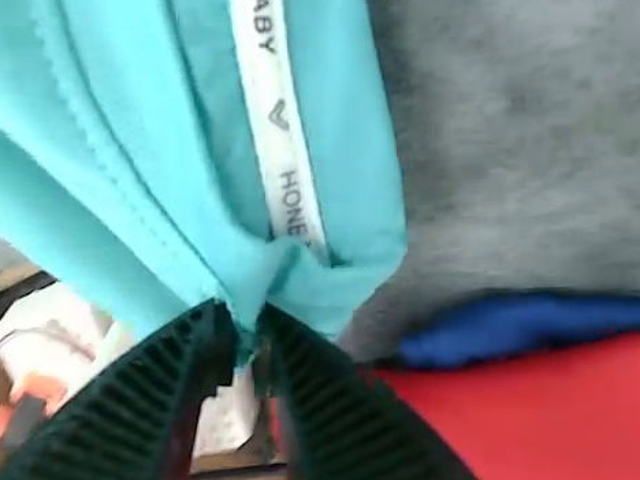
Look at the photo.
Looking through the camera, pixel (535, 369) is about 0.180 m away.
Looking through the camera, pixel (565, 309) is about 0.179 m away.
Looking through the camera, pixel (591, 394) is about 0.171 m away.
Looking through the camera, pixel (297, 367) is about 0.113 m away.
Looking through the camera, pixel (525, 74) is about 0.140 m away.
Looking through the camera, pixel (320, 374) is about 0.110 m away.
